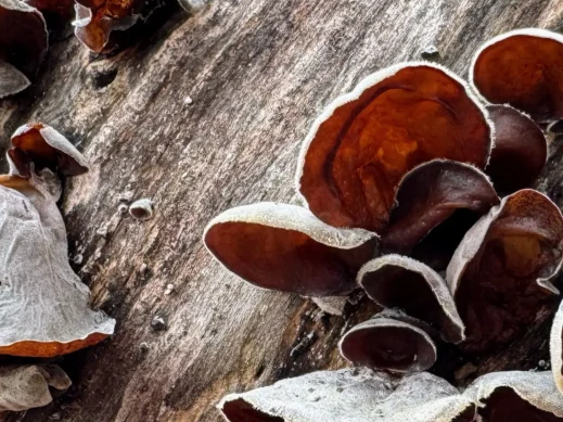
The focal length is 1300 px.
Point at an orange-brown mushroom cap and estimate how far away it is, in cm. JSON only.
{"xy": [387, 141], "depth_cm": 34.9}
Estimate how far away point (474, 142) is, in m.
0.347
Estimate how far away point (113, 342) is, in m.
0.387
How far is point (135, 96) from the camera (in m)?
0.423
